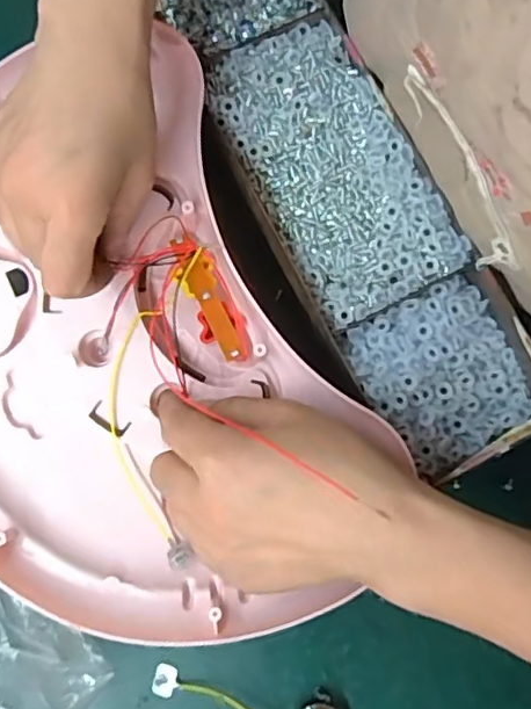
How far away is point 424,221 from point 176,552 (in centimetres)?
23.0

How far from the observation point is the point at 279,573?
0.996 ft

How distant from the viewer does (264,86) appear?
1.244 ft

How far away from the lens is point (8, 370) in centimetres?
36.4

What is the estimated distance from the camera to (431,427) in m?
0.375

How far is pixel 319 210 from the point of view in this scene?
14.96 inches

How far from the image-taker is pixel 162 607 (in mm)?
339

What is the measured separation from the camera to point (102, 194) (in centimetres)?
29.1

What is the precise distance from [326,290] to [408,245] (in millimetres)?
55

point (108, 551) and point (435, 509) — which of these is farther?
point (108, 551)

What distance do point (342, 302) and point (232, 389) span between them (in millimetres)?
80

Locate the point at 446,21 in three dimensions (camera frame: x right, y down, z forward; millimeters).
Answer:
(69, -126, 233)

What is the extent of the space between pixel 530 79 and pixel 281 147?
0.190 meters

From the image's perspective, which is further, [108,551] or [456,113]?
[108,551]

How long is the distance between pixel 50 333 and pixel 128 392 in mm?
57

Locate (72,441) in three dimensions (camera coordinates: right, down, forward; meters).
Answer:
(-0.108, 0.047, 0.366)

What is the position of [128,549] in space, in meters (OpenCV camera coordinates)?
(-0.073, 0.101, 0.353)

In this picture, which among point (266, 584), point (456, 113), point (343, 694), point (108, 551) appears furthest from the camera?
point (343, 694)

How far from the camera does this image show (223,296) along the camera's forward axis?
0.384 metres

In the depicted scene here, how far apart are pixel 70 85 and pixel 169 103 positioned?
106mm

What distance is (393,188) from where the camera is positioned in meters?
0.377

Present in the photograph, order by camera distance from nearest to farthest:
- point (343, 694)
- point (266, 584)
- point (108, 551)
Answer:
point (266, 584) < point (108, 551) < point (343, 694)

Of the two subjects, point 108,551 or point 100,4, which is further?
point 108,551
